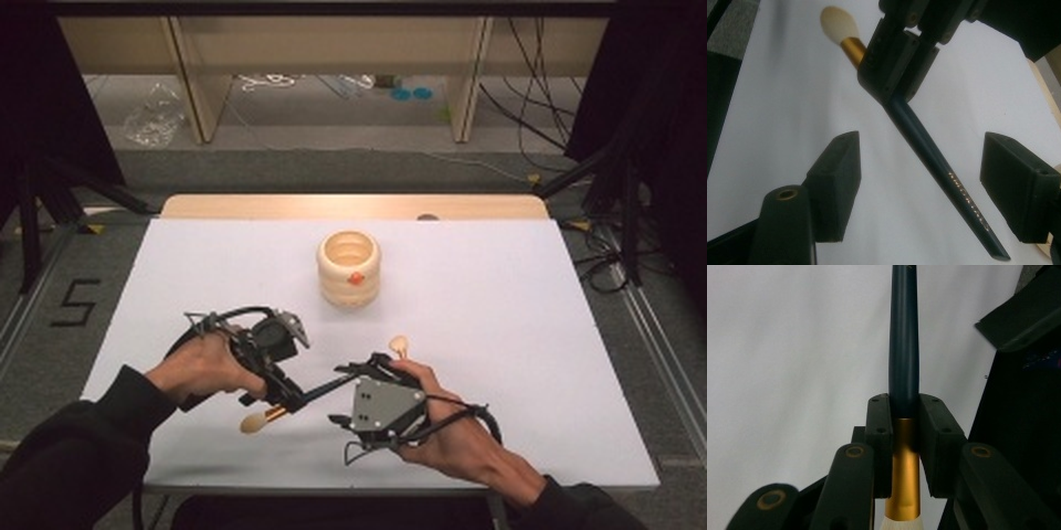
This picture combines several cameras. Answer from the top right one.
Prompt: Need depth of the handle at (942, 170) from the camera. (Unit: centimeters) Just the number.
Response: 11.8

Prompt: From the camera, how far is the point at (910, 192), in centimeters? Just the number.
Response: 21.0

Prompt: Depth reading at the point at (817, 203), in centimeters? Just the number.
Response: 7.0

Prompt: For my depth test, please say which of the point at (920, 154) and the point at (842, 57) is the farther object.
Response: point at (842, 57)

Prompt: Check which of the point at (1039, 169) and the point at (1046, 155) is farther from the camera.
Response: point at (1046, 155)

